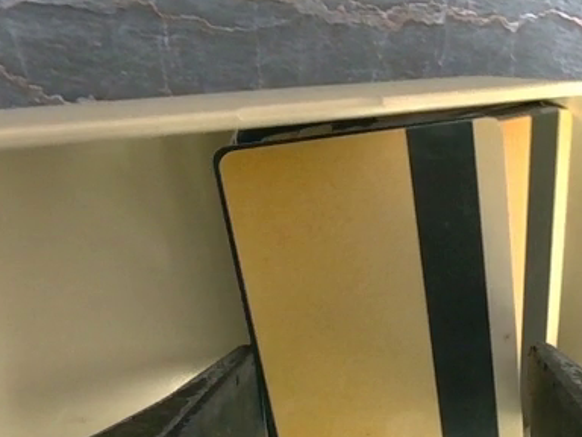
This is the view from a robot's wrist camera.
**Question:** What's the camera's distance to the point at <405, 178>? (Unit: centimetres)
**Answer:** 12.2 cm.

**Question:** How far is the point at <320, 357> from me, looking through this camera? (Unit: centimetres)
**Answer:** 13.3 cm.

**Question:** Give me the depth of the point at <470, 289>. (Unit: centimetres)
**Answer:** 12.7 cm.

